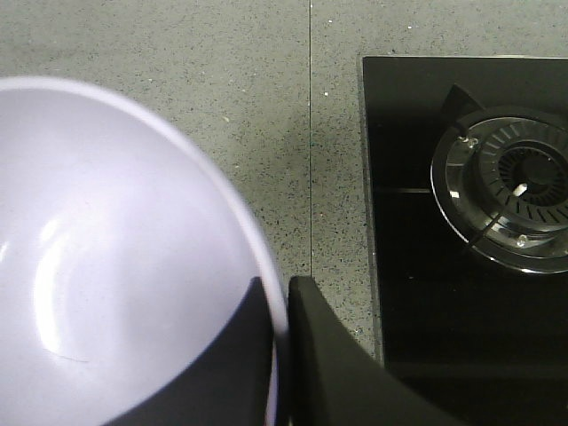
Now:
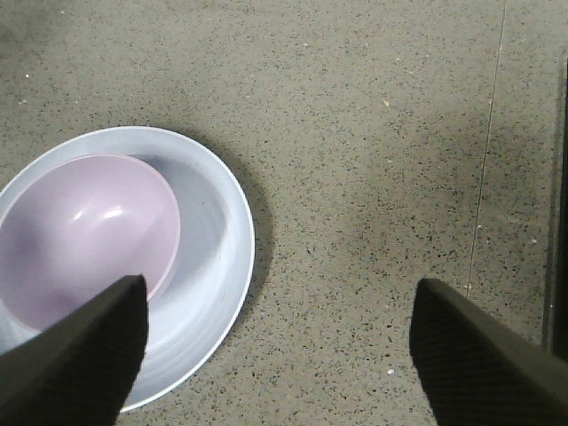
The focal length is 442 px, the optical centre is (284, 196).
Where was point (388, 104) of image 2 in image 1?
[228, 119]
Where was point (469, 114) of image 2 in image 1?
[293, 117]
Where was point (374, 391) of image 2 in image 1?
hidden
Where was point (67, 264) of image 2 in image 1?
out of view
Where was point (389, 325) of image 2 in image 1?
hidden
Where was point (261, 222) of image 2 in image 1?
hidden
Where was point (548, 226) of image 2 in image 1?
[364, 193]
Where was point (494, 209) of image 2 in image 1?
[323, 188]
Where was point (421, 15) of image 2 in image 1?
[244, 41]
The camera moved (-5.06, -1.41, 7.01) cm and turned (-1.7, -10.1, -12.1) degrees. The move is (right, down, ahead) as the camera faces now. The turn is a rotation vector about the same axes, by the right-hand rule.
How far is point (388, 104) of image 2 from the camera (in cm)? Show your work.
Match in image 1: (228, 119)
Lens distortion: small
Without the rotation = (228, 119) rotated by (1.7, 10.1, 12.1) degrees = (324, 104)
Disparity in x = 324 - 388 = -64 px
Pixels from centre = 324 - 284 = 40 px
Depth = (focal length * move right - pixels from centre * move ahead) / disparity = (442 * (-5.06) - 40 * 7.01) / (-64) = (-2236.52 - 280.4) / (-64) = -2516.92 / (-64) = 39.3 cm
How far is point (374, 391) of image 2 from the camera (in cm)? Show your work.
Match in image 1: hidden, so can't triangulate
Estimated depth ≈ 30.3 cm
